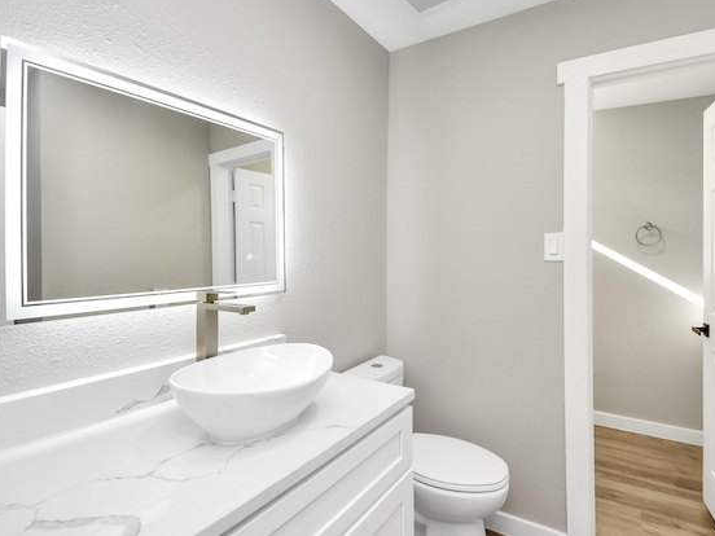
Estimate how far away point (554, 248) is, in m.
1.644
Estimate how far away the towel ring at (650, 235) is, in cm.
278.1
